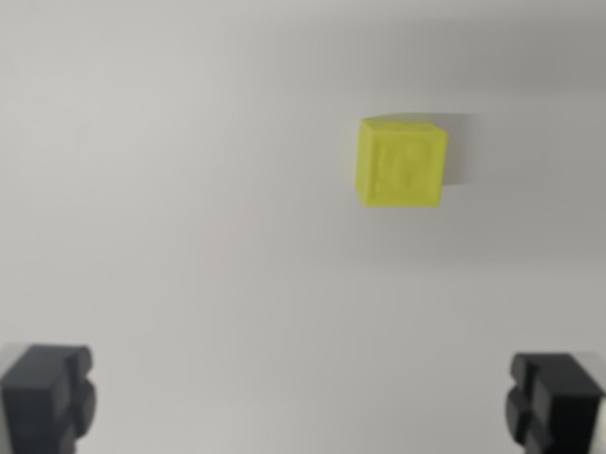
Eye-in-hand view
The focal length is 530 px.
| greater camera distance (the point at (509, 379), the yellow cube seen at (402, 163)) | point at (509, 379) |
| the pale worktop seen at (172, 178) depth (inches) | 17 |
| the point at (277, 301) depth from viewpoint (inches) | 18 |
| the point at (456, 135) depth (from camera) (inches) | 16 |
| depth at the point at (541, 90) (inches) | 16 |
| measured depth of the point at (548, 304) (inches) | 18 |
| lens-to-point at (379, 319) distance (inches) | 18 |
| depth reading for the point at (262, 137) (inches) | 16 |
